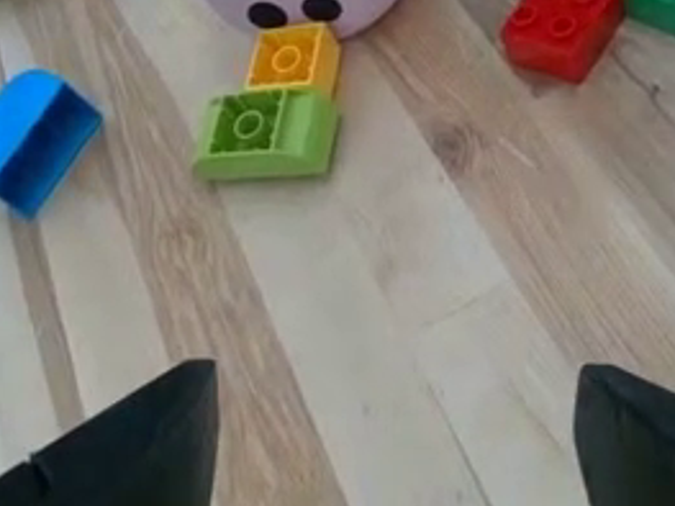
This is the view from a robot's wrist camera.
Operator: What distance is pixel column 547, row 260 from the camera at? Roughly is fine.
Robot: Around 29 cm.
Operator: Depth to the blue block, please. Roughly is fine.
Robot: Around 39 cm.
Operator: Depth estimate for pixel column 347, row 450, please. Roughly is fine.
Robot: Around 29 cm.
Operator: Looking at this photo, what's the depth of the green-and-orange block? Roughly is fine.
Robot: Around 35 cm.
